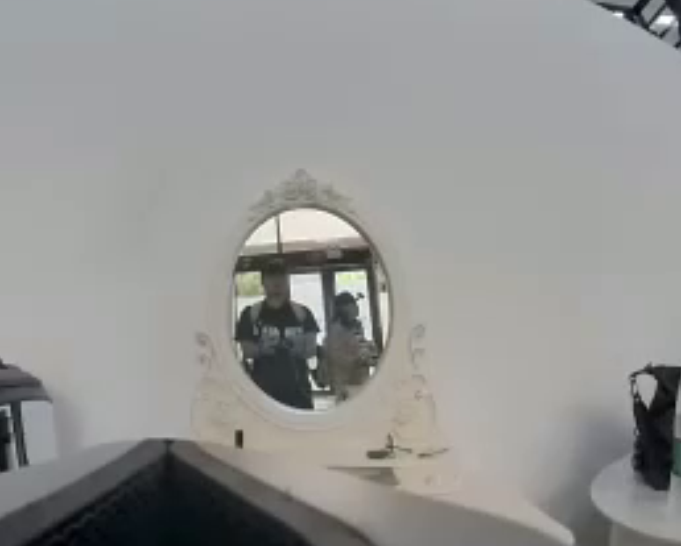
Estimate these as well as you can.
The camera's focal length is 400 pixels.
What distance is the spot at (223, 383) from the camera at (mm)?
1046 mm.
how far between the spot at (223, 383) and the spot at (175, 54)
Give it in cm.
108.8 cm.
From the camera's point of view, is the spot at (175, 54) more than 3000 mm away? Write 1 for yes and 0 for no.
0
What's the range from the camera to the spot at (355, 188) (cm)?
116.0 cm.
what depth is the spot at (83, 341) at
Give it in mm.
1003 mm.
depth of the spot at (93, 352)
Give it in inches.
39.6 in.
